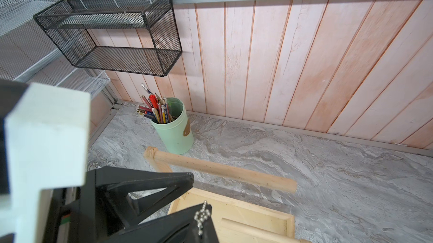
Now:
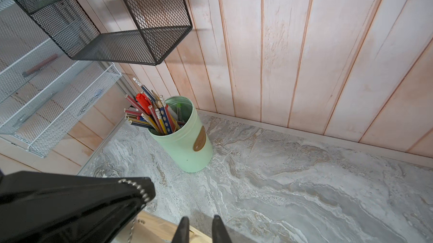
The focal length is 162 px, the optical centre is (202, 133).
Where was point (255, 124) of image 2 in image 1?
[221, 118]
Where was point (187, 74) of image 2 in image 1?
[171, 81]
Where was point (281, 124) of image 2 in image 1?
[238, 116]
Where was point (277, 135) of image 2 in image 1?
[236, 124]
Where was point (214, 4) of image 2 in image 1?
[195, 38]
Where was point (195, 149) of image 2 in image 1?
[184, 134]
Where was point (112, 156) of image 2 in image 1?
[103, 151]
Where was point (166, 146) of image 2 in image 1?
[162, 133]
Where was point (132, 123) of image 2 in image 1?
[143, 116]
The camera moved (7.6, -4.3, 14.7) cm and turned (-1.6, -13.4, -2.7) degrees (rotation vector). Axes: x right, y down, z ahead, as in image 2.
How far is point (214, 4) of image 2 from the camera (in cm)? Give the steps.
Match in image 1: (195, 38)
Lens distortion: small, but non-square pixels can throw off triangulation
Estimated depth ≈ 29.1 cm
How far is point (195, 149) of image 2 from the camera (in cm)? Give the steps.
Match in image 1: (184, 134)
Lens distortion: small
Corrected for the turn = (184, 134) rotated by (1.6, 13.4, 2.7) degrees = (222, 130)
Shift in x = 222 - 195 = 27 px
Pixels from centre = 222 - 202 = 20 px
Depth = (focal length * move right - pixels from centre * move ahead) / shift = (162 * 7.6 - 20 * 14.7) / 27 = (1231.2 - 294) / 27 = 937.2 / 27 = 34.7 cm
